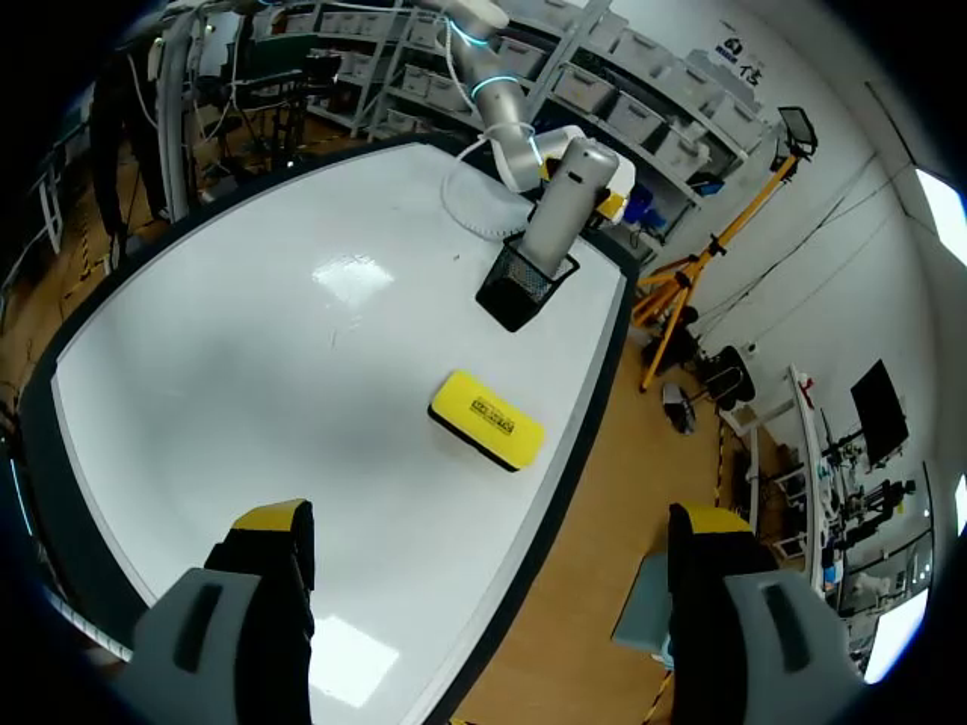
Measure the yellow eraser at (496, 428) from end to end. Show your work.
Actual size ≈ 11.0 cm
Edge pixels: (440, 389), (535, 455)
Apparent size = sqrt((535 - 440)^2 + (455 - 389)^2) = 116 px
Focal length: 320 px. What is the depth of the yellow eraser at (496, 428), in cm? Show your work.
Distance = focal length * actual size / apparent size = 320 * 11.0 / 116 = 30.3 cm
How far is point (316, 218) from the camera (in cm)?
37.0
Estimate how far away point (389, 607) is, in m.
0.195
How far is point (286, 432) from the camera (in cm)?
23.4
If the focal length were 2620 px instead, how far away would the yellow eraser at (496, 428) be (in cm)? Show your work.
Distance = focal length * actual size / apparent size = 2620 * 11.0 / 116 = 248.4 cm
